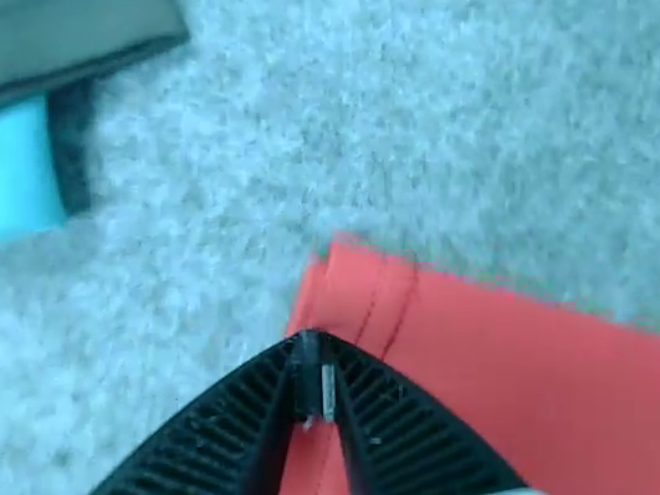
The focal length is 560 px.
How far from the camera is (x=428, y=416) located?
0.097 m

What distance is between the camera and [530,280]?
12.7cm

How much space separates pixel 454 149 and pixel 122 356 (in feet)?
0.280

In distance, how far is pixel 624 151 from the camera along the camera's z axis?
123mm

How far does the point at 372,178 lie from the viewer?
12.2 centimetres

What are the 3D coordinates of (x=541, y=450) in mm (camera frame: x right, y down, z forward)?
(50, 48, 132)

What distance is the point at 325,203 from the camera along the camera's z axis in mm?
122

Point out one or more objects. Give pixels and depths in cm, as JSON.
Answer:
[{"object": "teal shirt", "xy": [3, 180], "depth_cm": 10.9}, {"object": "red shirt", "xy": [554, 398], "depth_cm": 13.1}]

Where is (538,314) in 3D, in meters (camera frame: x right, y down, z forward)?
(0.048, 0.015, 0.129)

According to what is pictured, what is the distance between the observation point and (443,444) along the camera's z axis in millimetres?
90

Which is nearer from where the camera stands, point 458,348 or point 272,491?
point 272,491

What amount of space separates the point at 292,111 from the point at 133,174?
3.6cm

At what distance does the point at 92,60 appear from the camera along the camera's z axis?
115 millimetres

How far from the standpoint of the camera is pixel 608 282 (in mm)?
128

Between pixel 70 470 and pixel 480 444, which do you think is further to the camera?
pixel 70 470

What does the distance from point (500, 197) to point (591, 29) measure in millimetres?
40

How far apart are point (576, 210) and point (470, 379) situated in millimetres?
45
